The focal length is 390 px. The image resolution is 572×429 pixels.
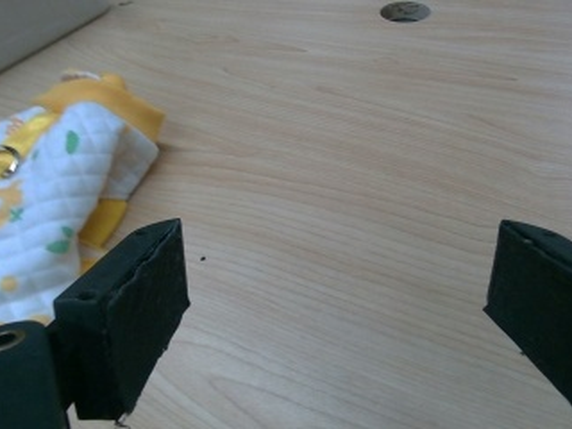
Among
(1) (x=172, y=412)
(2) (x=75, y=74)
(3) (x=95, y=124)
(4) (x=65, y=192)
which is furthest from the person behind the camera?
(2) (x=75, y=74)

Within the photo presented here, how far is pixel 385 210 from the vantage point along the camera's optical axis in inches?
8.53

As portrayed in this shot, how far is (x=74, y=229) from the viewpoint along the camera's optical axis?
0.194m

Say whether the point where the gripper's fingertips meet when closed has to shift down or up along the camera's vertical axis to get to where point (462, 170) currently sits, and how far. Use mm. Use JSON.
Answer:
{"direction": "up", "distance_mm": 33}

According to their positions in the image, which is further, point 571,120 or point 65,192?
point 571,120

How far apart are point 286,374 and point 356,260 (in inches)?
2.60

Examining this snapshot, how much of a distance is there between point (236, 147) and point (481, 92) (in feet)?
0.604

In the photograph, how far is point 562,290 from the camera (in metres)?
0.070

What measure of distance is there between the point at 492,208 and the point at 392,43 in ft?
0.654

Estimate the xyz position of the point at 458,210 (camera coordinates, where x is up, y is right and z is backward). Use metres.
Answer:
(0.002, 0.096, -0.210)

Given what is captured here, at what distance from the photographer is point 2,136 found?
223mm

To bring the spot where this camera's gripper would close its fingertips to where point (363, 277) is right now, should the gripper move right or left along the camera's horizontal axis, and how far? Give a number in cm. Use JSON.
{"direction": "right", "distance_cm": 2.5}

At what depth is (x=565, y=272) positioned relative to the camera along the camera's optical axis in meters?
0.069

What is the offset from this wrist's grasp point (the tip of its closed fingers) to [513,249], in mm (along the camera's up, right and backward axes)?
(-1, 36, 29)

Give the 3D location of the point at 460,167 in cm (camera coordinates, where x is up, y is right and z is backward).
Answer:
(2.9, 10.7, -23.2)

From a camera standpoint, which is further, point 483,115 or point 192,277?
point 483,115

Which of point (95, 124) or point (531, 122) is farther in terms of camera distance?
point (531, 122)

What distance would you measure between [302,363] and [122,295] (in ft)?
0.380

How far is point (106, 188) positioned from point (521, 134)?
26.0cm

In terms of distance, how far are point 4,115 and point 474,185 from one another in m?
0.369

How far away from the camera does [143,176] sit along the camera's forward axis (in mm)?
260

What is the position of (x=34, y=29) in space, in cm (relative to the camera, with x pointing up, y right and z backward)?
(18.4, -24.9, -39.5)

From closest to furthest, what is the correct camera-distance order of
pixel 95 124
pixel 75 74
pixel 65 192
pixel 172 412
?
pixel 172 412
pixel 65 192
pixel 95 124
pixel 75 74

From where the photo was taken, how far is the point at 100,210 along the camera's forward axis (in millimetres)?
229

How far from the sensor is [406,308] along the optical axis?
177 mm

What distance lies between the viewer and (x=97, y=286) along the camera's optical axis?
0.222ft

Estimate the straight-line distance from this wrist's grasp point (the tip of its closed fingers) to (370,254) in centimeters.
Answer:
9.3
